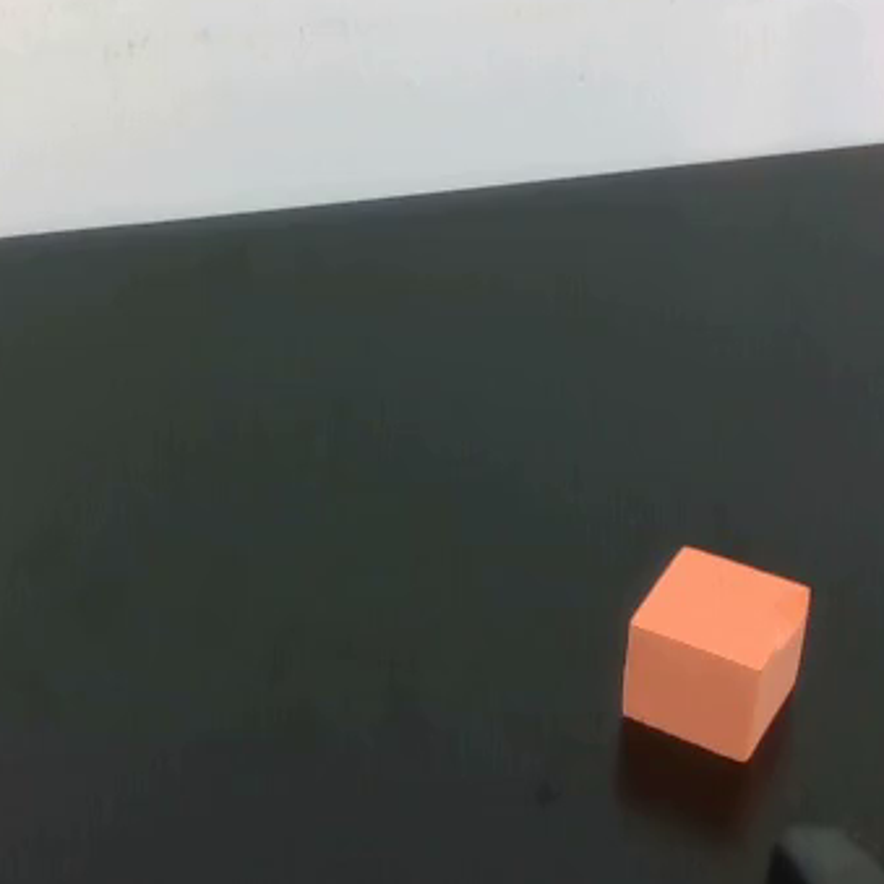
The estimated width of the orange cube is 5.0 cm.
